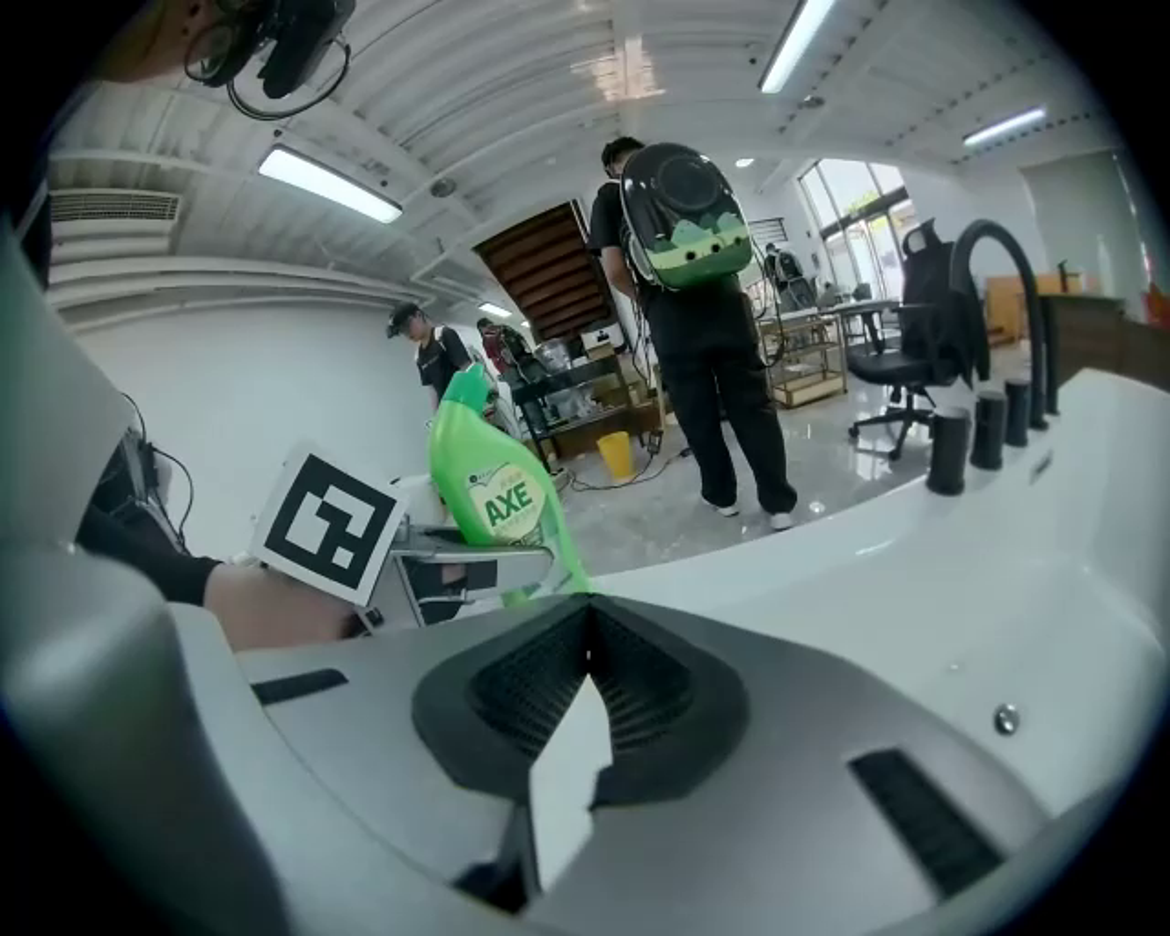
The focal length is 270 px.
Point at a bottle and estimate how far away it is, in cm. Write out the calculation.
Position in the image: (498, 489)
Endpoints: (455, 518), (544, 470)
Size in pixels = sqrt((544 - 455)**2 + (518 - 470)**2) = 101 px
Actual size ~ 8.0 cm
Depth = focal length * actual size / size in pixels = 270 * 8.0 / 101 = 21.4 cm
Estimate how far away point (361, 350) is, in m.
2.368
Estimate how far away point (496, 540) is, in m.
0.202
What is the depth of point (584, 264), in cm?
313.2
